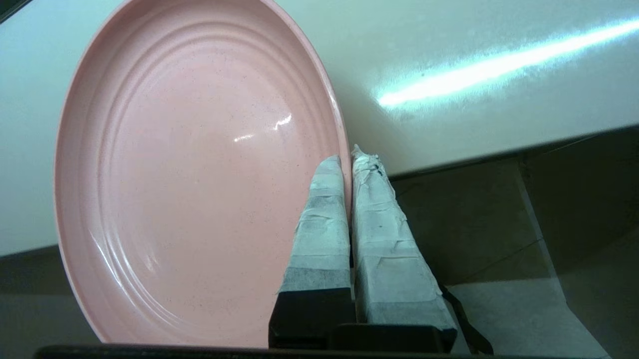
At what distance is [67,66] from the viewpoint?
335 millimetres

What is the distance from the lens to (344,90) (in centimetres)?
21.2

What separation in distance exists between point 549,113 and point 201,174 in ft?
0.65

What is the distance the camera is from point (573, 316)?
0.89 metres

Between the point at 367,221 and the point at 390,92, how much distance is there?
0.405 ft

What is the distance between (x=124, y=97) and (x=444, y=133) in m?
0.20

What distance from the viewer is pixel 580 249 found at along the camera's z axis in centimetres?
57.5

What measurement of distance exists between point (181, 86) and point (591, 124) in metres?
0.22

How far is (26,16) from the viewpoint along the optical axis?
36.6cm

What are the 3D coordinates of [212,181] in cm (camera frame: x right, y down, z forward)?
(-6.4, 0.0, 18.9)

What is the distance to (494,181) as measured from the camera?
0.98 m

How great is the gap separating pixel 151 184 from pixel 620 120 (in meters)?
0.26

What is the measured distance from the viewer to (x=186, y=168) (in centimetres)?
19.2

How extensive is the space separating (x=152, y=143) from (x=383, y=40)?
0.16m

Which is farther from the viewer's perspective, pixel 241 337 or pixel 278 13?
pixel 241 337

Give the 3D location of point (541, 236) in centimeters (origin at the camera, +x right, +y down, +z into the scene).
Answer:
(63.7, 15.7, 92.2)

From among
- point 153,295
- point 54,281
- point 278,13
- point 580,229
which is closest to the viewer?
point 278,13

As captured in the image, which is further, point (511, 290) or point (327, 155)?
point (511, 290)

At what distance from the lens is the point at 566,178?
1.728ft

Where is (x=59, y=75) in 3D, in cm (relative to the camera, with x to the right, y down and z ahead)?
(-28.4, -11.6, 34.1)

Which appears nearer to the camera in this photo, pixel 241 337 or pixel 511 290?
pixel 241 337

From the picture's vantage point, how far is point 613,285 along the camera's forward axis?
0.48m

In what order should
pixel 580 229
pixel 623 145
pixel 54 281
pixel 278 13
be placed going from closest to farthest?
pixel 278 13
pixel 623 145
pixel 580 229
pixel 54 281
